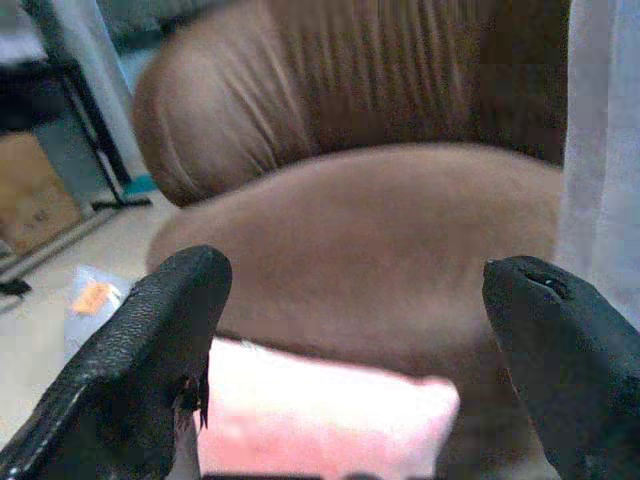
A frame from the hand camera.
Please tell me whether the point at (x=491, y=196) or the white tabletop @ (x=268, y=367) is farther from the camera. I can't find the white tabletop in this picture.
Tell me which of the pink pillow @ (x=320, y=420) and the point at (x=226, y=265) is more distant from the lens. The pink pillow @ (x=320, y=420).
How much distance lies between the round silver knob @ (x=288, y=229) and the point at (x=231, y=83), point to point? I can't answer that: there isn't a round silver knob in the photo.
